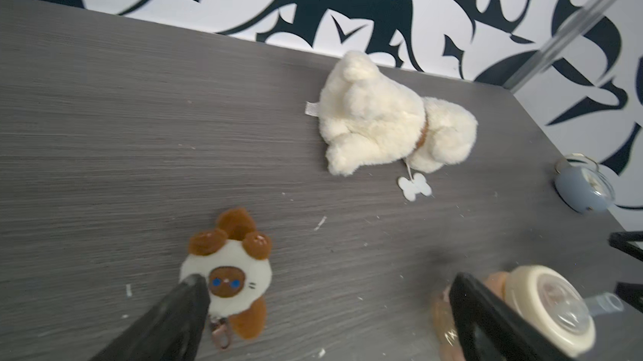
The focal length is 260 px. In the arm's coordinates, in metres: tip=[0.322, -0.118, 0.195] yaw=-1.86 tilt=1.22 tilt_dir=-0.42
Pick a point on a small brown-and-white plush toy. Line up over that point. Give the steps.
Small brown-and-white plush toy: pixel (229, 281)
Where the gripper would land: (256, 344)
Error right in the picture ≈ -0.034 m
Error up in the picture ≈ 0.035 m
Picture right, in the arm's axes = (cos(yaw), sin(yaw)) = (cos(-1.86), sin(-1.86)) = (-0.285, -0.958)
Picture up, in the arm's axes = (-sin(yaw), cos(yaw)) = (0.958, -0.285)
Move = error right × picture right + error up × picture up = -0.034 × (-0.285, -0.958) + 0.035 × (0.958, -0.285) = (0.043, 0.023) m
Goal = tip + move = (0.322, -0.118) + (0.043, 0.023) = (0.365, -0.095) m
Distance to move = √(0.043² + 0.023²) = 0.049 m
Lined up to begin with (within 0.02 m)? 0.049 ≥ 0.02, so no
